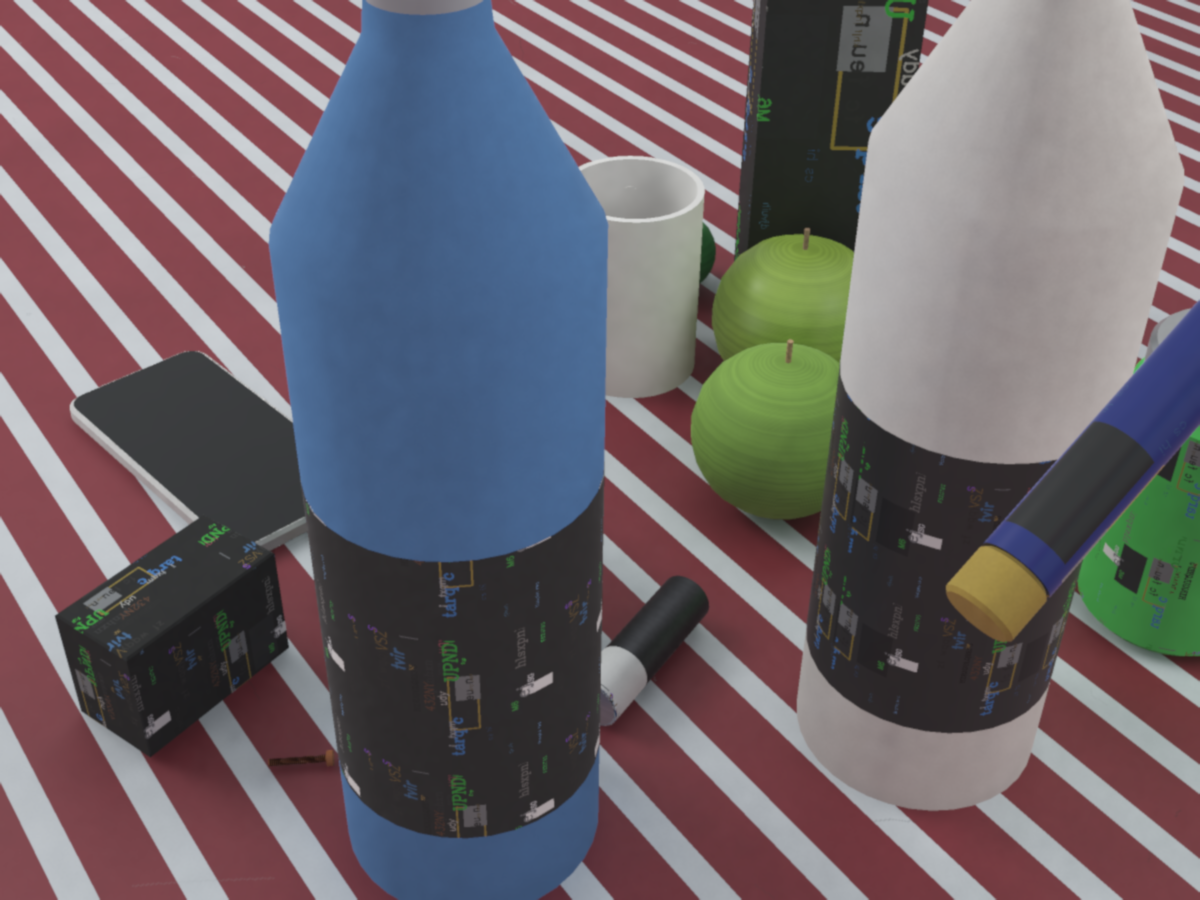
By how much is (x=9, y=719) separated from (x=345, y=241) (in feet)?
0.986

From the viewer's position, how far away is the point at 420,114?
35.3cm

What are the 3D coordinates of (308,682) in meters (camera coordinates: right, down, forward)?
(-0.112, 0.090, 0.585)

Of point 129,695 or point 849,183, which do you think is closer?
point 129,695

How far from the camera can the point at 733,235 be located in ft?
2.855

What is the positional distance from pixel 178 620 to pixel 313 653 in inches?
2.83

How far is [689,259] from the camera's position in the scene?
0.708 meters

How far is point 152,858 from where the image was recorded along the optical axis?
518 millimetres

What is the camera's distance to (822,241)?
714mm

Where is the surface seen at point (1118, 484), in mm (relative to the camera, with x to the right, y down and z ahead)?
(104, 7, 305)

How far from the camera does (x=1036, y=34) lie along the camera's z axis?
392 mm

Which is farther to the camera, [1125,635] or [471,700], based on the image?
[1125,635]

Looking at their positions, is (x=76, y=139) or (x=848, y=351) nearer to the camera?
(x=848, y=351)

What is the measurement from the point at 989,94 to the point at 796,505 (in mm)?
265

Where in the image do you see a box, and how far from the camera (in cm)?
(174, 633), 53.8 cm

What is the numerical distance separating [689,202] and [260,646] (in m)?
0.297

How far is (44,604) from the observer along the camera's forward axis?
618mm

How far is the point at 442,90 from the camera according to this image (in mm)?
353

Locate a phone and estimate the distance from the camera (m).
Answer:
(202, 445), 0.691 m
